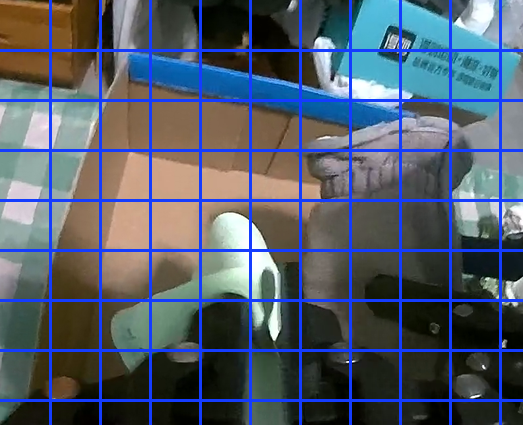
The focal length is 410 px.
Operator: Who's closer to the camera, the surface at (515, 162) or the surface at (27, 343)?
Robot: the surface at (27, 343)
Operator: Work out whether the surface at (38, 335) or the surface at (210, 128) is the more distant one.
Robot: I'd go with the surface at (210, 128).
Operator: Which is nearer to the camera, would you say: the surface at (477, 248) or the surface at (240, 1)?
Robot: The surface at (477, 248) is closest.
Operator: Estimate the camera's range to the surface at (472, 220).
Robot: 42.9 centimetres.
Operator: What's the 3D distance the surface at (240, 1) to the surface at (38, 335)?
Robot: Just about 54.0 centimetres.
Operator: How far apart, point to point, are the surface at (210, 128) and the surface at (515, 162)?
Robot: About 126.3 centimetres apart.
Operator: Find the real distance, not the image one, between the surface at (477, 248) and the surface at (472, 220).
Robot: Looks like 30.2 centimetres.
